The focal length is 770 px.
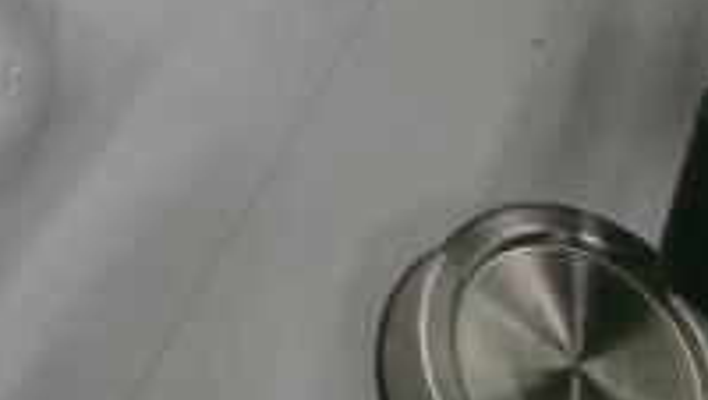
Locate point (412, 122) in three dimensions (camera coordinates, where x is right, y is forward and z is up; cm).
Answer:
(1.4, 20.4, 2.0)

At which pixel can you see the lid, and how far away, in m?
[561,384], 0.159 m

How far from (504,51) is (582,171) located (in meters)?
0.04

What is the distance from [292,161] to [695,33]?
14.8cm

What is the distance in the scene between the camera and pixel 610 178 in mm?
215

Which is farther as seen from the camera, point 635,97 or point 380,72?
point 635,97

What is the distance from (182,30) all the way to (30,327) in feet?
0.29

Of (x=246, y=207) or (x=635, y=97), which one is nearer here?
(x=246, y=207)

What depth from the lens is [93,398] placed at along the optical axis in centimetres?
14.4

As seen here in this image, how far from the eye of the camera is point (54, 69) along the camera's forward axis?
177 mm

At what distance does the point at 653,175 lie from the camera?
221 millimetres

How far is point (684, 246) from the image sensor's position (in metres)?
0.09

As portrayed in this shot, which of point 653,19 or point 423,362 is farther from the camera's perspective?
point 653,19

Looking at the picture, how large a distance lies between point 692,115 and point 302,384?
0.481ft

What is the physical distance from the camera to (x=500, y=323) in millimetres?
161

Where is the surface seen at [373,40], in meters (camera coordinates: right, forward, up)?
(0.004, 0.214, 0.044)

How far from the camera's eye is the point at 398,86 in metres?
0.21

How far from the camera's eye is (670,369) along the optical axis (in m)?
0.17
